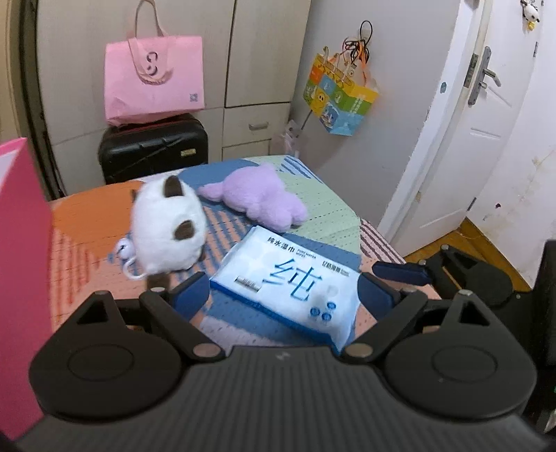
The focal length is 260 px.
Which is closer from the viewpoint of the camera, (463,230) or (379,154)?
(379,154)

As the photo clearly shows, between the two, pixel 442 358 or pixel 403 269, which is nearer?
pixel 442 358

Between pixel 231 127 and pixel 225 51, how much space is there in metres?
0.343

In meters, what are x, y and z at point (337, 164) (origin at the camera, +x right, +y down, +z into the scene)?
(0.231, -0.205, 1.031)

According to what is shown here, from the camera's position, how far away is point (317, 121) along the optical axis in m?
1.068

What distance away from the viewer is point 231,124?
1.056 meters

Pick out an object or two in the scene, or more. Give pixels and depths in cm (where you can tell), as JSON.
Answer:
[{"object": "pink tote bag", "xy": [153, 77], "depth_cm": 63.1}, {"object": "lilac plush", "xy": [261, 202], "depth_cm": 26.8}, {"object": "colourful cartoon gift bag", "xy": [339, 101], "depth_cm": 77.5}, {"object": "white door", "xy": [462, 115], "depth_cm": 65.8}, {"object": "black suitcase", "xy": [153, 150], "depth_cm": 68.3}, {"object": "pink box", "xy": [21, 278]}]

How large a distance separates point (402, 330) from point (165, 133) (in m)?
0.795

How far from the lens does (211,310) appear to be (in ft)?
0.656

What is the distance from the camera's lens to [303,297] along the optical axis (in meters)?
0.203

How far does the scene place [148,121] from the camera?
2.287 feet

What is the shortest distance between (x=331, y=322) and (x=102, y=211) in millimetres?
276

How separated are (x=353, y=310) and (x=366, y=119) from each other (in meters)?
0.785

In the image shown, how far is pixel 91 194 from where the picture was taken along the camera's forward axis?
0.893ft

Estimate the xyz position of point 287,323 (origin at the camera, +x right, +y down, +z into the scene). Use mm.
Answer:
(5, 86, 195)

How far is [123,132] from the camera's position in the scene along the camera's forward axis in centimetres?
66.5

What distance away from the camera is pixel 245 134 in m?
1.128

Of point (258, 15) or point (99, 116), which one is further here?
point (258, 15)
